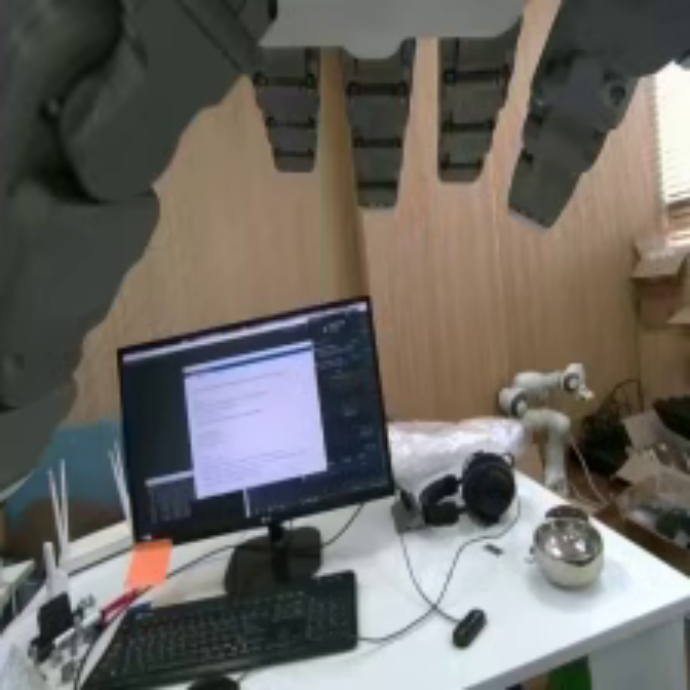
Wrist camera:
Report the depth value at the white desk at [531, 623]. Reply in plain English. I'd estimate 25.3 inches.
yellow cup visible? Nope.
